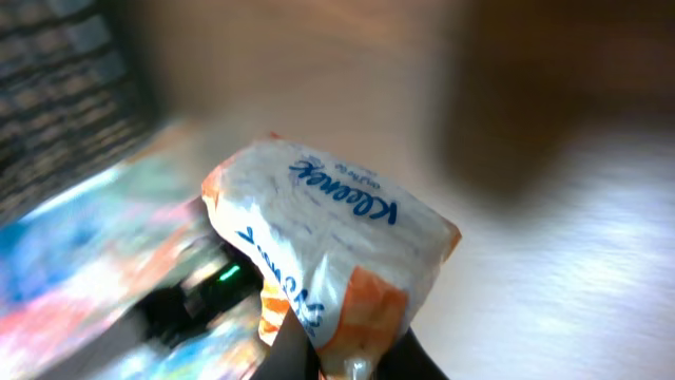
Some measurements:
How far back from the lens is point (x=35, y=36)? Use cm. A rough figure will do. 33 centimeters
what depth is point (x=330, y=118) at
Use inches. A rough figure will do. 6 inches
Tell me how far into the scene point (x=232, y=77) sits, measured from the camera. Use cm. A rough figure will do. 22 centimeters
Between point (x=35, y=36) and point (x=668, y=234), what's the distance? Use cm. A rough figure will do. 47 centimeters
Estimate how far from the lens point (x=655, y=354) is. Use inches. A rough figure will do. 3 inches
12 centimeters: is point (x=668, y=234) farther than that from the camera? No
